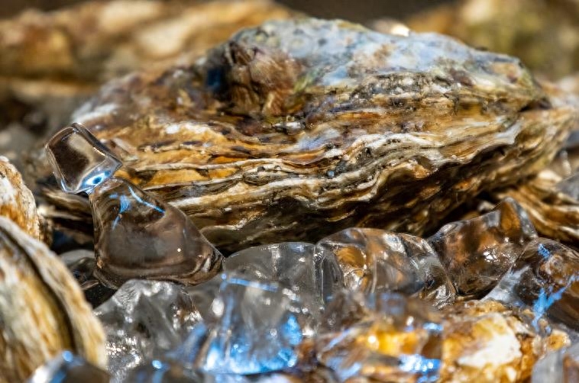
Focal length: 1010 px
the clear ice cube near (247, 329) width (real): 2.2 centimeters
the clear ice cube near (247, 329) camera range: 16.3 centimeters
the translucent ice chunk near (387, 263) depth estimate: 17.6 centimeters
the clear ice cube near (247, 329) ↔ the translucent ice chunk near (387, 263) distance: 2.9 centimeters
